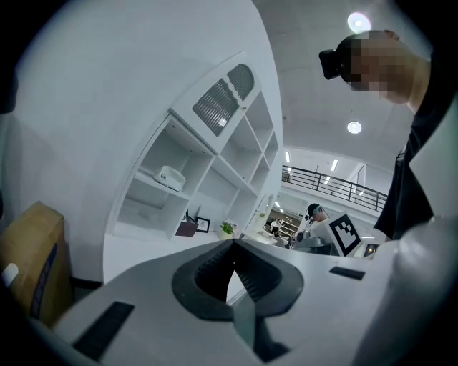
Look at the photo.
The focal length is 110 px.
estimated width of the pack (centimetres) = 8
